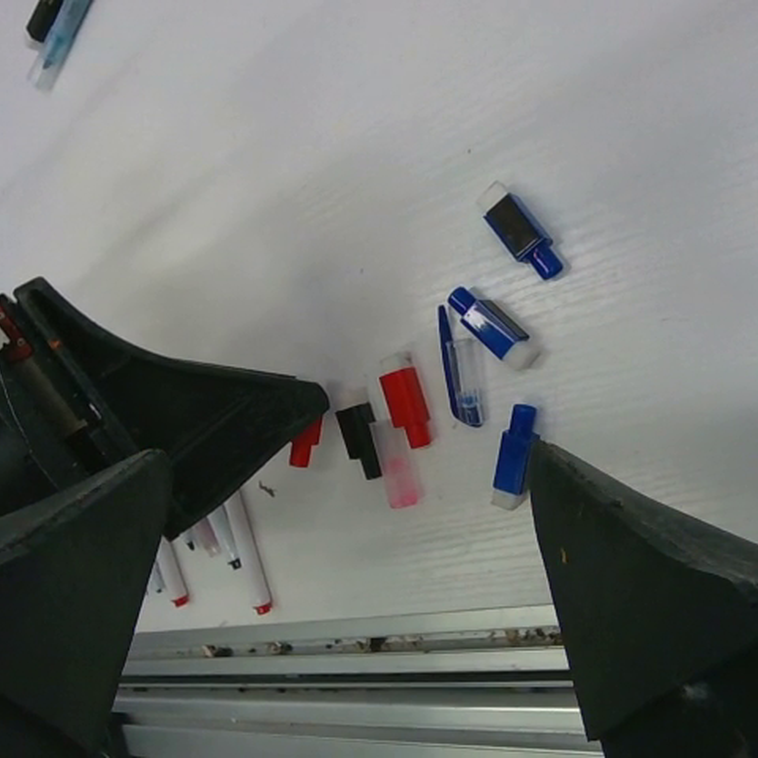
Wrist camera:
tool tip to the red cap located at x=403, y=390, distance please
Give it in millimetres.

114 mm

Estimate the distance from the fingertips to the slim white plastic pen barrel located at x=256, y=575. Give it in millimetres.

207 mm

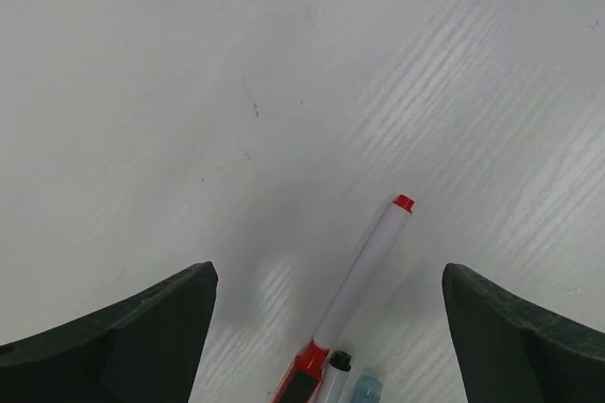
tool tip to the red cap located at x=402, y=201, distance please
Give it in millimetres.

46 mm

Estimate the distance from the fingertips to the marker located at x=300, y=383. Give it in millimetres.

57 mm

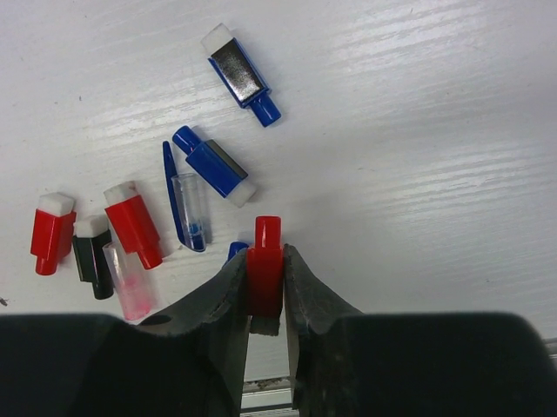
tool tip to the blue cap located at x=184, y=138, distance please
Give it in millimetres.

60 mm

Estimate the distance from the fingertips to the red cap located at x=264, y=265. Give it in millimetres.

22 mm

